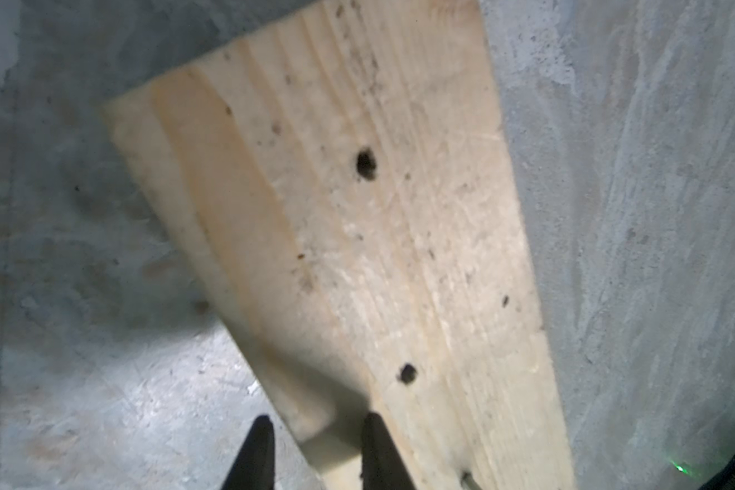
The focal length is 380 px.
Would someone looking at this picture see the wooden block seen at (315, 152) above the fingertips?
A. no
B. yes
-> B
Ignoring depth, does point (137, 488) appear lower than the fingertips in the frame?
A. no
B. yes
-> B
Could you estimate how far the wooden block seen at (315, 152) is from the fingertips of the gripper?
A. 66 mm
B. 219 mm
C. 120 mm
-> A
